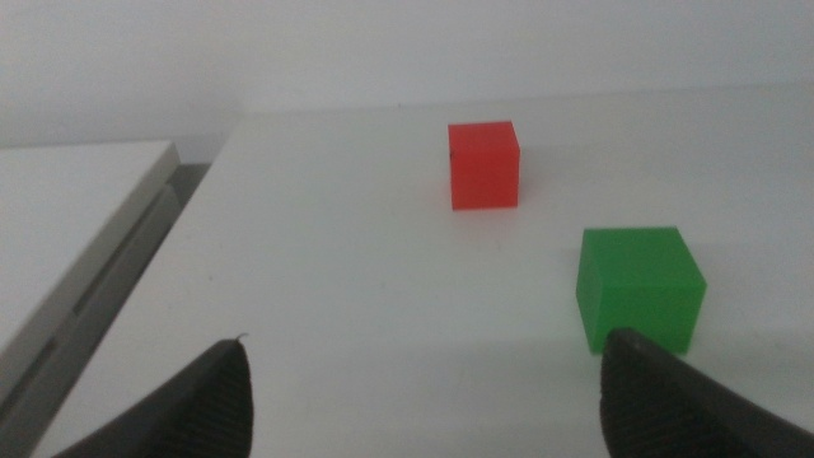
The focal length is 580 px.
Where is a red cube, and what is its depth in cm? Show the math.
Location: (483, 162)
Opposite edges: (483, 123), (486, 209)
Span in the image = √((486 - 483)² + (209 - 123)²) = 86 px
Physical span ≈ 6.7 cm
Depth = focal length · physical span / span in the image = 580 · 6.7 / 86 = 45.2 cm
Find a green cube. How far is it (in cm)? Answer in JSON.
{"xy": [641, 286], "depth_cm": 28.6}
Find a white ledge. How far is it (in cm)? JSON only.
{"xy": [64, 242], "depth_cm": 45.0}
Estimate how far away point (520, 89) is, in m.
0.62
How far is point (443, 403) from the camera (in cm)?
29.6
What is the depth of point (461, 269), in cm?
38.8
